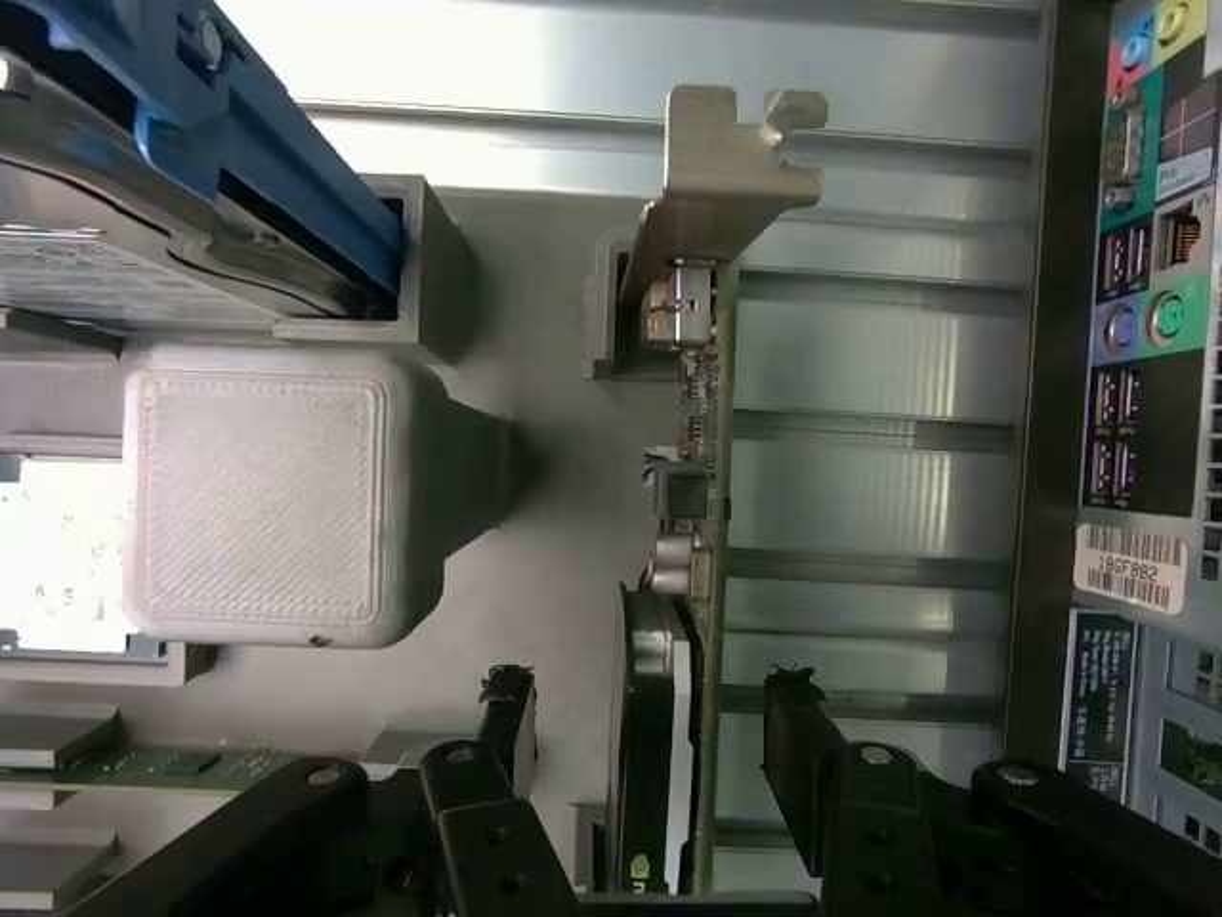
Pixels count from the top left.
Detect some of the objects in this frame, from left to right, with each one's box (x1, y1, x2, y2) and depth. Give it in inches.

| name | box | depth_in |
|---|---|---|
| blue plastic drive caddy | [0, 0, 407, 298] | 3.4 |
| green circuit board | [0, 745, 298, 795] | 7.6 |
| hard drive | [0, 0, 403, 331] | 3.4 |
| white plastic block | [124, 348, 449, 648] | 2.7 |
| green circuit board | [684, 267, 739, 892] | 5.3 |

